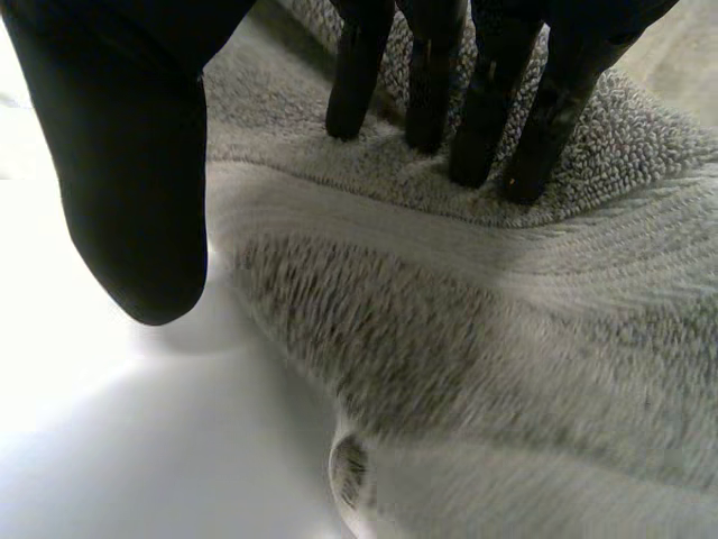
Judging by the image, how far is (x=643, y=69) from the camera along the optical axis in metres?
0.567

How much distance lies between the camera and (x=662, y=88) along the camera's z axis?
1.833 ft
